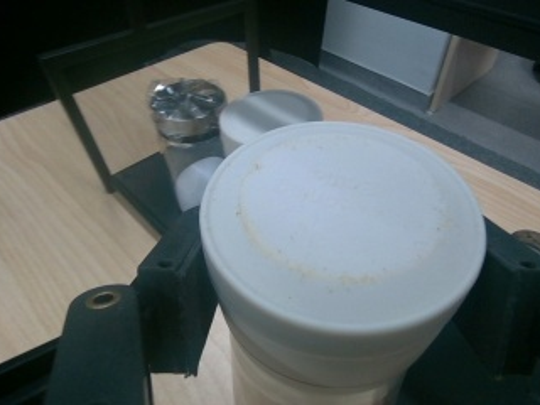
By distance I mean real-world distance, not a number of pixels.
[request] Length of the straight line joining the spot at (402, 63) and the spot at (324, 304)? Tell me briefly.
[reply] Somewhere around 1.737 m.
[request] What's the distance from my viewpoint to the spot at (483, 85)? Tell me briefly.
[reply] About 1.808 m from the camera.
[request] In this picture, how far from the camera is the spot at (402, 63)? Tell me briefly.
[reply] Approximately 1.575 m.
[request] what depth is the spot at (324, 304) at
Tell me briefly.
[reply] Approximately 0.061 m.
